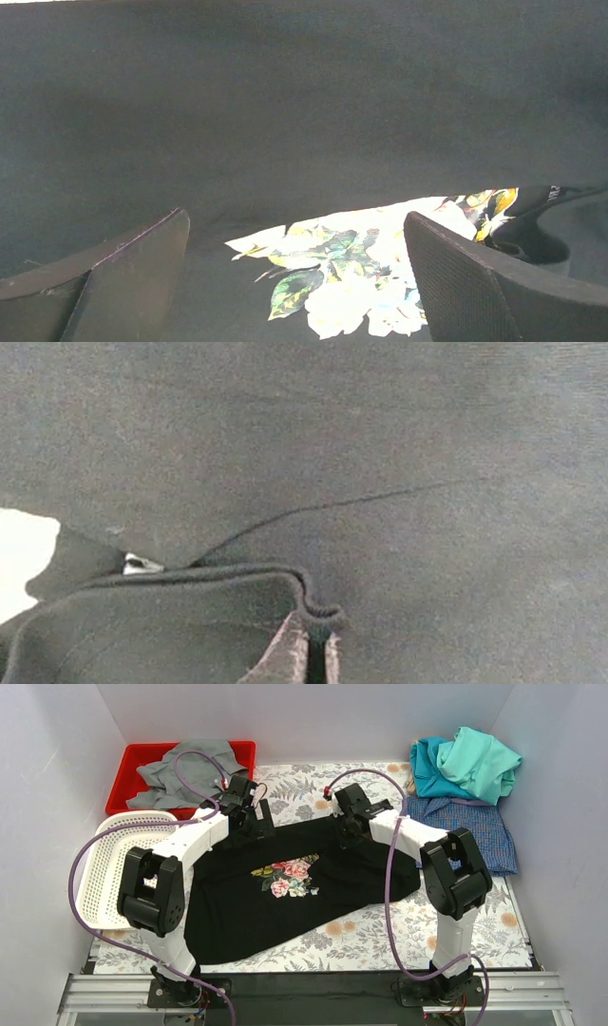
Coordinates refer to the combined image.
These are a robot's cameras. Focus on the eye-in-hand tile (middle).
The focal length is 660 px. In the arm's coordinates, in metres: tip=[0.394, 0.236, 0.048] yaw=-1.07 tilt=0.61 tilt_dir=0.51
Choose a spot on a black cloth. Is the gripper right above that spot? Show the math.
Black cloth: pixel (321, 622)
Where the gripper would land: (319, 588)
Error right in the picture ≈ 0.001 m
Error up in the picture ≈ 0.005 m (measured in the arm's xy plane; from this camera angle, the point appears below the landing spot)
Picture right, in the arm's axes = (cos(yaw), sin(yaw)) = (cos(-1.07), sin(-1.07)) = (0.480, -0.877)
Picture up, in the arm's axes = (-sin(yaw), cos(yaw)) = (0.877, 0.480)
Move = error right × picture right + error up × picture up = 0.001 × (0.480, -0.877) + 0.005 × (0.877, 0.480) = (0.005, 0.002) m
New position = tip + move = (0.394, 0.236) + (0.005, 0.002) = (0.399, 0.238) m
Distance to move = √(0.005² + 0.002²) = 0.005 m
Lined up (within 0.02 m)? 0.005 < 0.02, so yes
